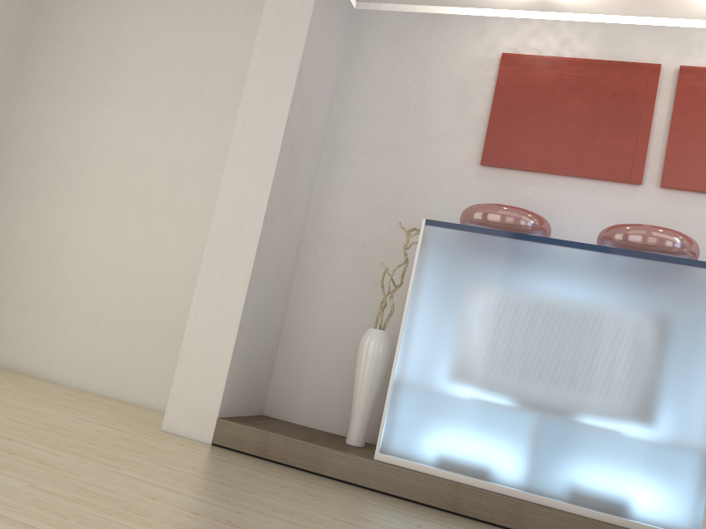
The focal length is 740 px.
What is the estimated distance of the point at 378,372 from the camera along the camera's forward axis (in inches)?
178

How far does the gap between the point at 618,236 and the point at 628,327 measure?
52 cm

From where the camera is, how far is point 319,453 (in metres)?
4.19

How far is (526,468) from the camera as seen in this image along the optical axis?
154 inches

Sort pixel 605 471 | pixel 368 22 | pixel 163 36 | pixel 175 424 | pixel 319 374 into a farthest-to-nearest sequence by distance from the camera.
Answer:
pixel 163 36 > pixel 368 22 > pixel 319 374 > pixel 175 424 > pixel 605 471

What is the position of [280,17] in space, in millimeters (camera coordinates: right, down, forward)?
(-471, -1611, 4747)

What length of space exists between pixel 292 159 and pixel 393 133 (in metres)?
0.81

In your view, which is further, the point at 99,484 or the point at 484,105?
the point at 484,105

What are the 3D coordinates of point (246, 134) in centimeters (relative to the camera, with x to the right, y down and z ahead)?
(-68, -83, 467)

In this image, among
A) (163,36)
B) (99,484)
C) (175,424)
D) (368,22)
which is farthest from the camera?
(163,36)

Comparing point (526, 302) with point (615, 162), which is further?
point (615, 162)

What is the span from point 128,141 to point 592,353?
3.85m

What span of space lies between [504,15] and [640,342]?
249 cm

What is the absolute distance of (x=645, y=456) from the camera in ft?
12.4

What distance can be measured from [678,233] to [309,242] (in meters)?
2.36

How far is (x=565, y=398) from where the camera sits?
392 cm

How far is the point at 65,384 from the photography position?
18.2ft

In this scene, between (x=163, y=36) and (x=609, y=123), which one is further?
(x=163, y=36)

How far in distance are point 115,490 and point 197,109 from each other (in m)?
3.49

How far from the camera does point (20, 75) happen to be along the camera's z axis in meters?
6.20

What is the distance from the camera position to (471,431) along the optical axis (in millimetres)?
4019

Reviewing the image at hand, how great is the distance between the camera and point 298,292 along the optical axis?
515 cm

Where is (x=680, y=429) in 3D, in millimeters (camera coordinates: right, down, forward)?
(1631, 823, 3751)
